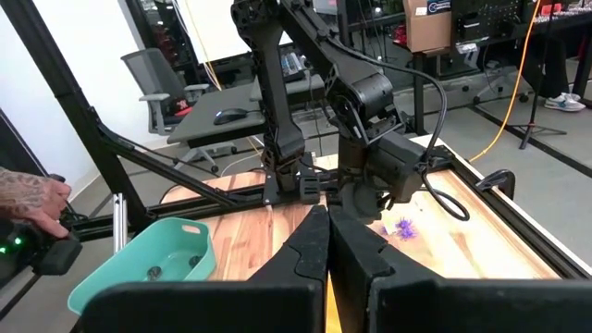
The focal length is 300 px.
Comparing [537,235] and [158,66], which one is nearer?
[537,235]

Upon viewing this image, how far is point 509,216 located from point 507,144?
7.068ft

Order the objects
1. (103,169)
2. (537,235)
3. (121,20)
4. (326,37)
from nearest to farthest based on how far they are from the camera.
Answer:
(326,37) → (537,235) → (103,169) → (121,20)

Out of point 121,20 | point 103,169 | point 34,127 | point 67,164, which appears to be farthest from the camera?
point 121,20

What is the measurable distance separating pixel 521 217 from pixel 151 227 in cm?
65.1

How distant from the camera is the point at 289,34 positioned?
1.455ft

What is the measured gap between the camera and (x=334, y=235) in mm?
84

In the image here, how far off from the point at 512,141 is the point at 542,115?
0.589 meters

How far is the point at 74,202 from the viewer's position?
9.145ft

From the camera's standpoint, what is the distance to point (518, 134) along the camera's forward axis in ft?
7.679

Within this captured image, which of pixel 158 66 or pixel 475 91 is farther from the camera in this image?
pixel 475 91

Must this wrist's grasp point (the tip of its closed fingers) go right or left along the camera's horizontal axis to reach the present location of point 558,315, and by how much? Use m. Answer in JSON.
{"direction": "right", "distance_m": 0.019}

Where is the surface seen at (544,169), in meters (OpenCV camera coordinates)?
(1.565, 0.023, 1.910)

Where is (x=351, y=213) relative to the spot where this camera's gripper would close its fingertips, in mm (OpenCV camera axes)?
(63, 51, 335)

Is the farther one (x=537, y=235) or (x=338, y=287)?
(x=537, y=235)

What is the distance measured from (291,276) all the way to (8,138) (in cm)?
278.8

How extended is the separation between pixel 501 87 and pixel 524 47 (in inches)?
46.56

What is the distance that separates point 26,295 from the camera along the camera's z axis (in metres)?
1.845

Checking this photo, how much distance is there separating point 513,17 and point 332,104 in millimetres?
2240

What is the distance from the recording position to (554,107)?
2.575 m

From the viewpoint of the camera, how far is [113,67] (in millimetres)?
3038

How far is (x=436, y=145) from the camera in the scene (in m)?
0.751

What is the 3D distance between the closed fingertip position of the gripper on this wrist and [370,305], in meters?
0.051

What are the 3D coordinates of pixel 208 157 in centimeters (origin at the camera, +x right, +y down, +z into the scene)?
(-93.2, -8.6, 299.4)

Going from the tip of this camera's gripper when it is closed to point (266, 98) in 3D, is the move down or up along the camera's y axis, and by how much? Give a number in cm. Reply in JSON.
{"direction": "up", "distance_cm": 14.7}

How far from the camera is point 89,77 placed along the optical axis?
2859mm

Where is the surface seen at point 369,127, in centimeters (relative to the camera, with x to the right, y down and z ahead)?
(9.0, -5.2, 39.7)
